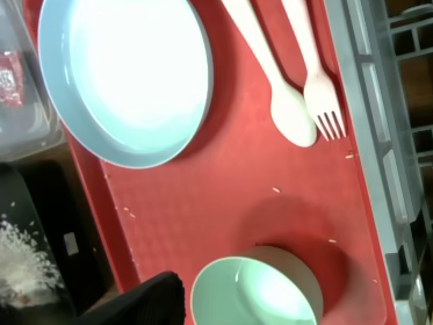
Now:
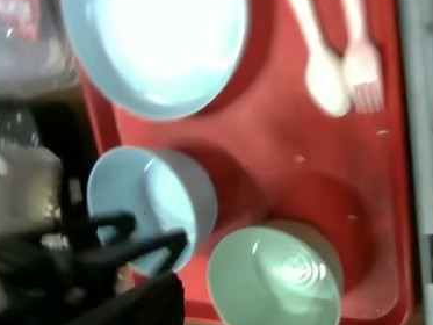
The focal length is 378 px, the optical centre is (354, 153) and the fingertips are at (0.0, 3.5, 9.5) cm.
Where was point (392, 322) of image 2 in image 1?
out of view
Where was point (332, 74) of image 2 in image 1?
[296, 108]
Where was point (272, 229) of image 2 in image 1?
[248, 257]
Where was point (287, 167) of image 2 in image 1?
[263, 200]
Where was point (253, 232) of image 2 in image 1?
[233, 262]
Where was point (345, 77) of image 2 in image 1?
[307, 109]
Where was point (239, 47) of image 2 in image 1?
[207, 91]
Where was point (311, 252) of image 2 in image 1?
[285, 277]
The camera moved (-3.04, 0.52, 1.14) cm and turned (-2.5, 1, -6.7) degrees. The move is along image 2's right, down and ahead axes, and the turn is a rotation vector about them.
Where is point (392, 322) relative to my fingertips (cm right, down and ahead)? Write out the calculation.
Same point in image 1: out of view, so can't triangulate
Depth by eye ≈ 32.2 cm
Right of the camera = (x − centre x) × depth ÷ focal length = (392 − 354) × 32.2 ÷ 378 = 3.2 cm
Down from the camera = (y − centre y) × depth ÷ focal length = (322 − 153) × 32.2 ÷ 378 = 14.4 cm
Offset = (right, down, depth) − fingertips = (3.2, 14.4, 32.2) − (0.0, 3.5, 9.5) = (3.2, 10.9, 22.7) cm
Would closing now pinch that exact spot? no
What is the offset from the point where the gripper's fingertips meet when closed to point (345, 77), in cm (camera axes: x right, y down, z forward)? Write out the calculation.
Same point in image 1: (307, 109)
Lens distortion: small
With the camera's turn undone = (307, 109) rotated by (2.5, -1, 6.7) degrees = (306, 86)
Shift in x = 306 − 345 = -39 px
Pixels from centre = 306 − 354 = -48 px
Depth = (focal length × move right − pixels from centre × move ahead) ÷ shift = (378 × (-3.04) − (-48) × 1.14) ÷ (-39) = (-1149.12 − (-54.72)) ÷ (-39) = -1094.4 ÷ (-39) = 28.1 cm
Right of the camera = (x − centre x) × depth ÷ focal length = (345 − 354) × 28.1 ÷ 378 = -0.7 cm
Down from the camera = (y − centre y) × depth ÷ focal length = (77 − 153) × 28.1 ÷ 378 = -5.6 cm
Offset = (right, down, depth) − fingertips = (-0.7, -5.6, 28.1) − (0.0, 3.5, 9.5) = (-0.7, -9.1, 18.6) cm
Would closing now pinch that exact spot? no
